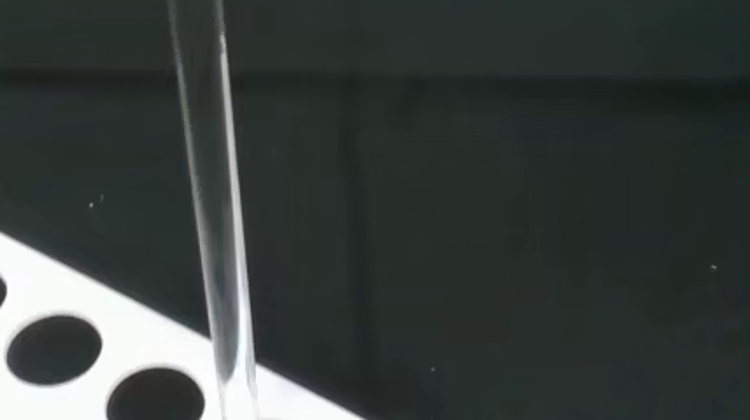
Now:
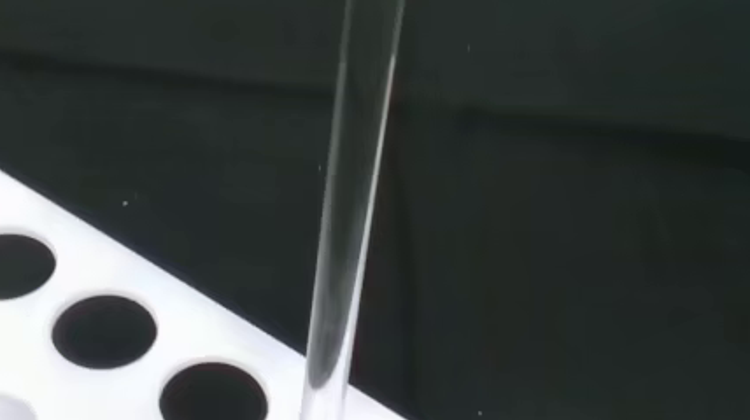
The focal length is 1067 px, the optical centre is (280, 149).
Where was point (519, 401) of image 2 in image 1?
[469, 358]
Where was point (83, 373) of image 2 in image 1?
[35, 391]
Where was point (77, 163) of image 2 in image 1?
[43, 173]
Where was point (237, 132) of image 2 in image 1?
hidden
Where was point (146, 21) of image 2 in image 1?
[100, 25]
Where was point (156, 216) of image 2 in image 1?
[121, 217]
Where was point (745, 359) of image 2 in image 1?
[681, 295]
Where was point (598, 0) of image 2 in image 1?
out of view
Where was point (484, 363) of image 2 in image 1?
[435, 325]
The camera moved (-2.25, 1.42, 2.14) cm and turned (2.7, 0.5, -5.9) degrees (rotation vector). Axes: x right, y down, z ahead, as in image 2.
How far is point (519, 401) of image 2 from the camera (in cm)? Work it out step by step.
Same point in image 1: (469, 358)
Lens distortion: small
With the camera's turn undone = (469, 358) rotated by (-2.7, -0.5, 5.9) degrees = (436, 428)
Disparity in x = 436 − 519 = -83 px
Pixels from centre = 436 − 280 = 156 px
Depth = (focal length × move right − pixels from centre × move ahead) ÷ disparity = (1067 × (-2.25) − 156 × 2.14) ÷ (-83) = (-2400.75 − 333.84) ÷ (-83) = -2734.59 ÷ (-83) = 32.9 cm
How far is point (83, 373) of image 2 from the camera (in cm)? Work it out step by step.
Same point in image 1: (35, 391)
Lens distortion: small
With the camera's turn undone = (35, 391) rotated by (-2.7, -0.5, 5.9) degrees = (-4, 418)
Disparity in x = -4 − 83 = -87 px
Pixels from centre = -4 − 280 = -284 px
Depth = (focal length × move right − pixels from centre × move ahead) ÷ disparity = (1067 × (-2.25) − (-284) × 2.14) ÷ (-87) = (-2400.75 − (-607.76)) ÷ (-87) = -1792.99 ÷ (-87) = 20.6 cm
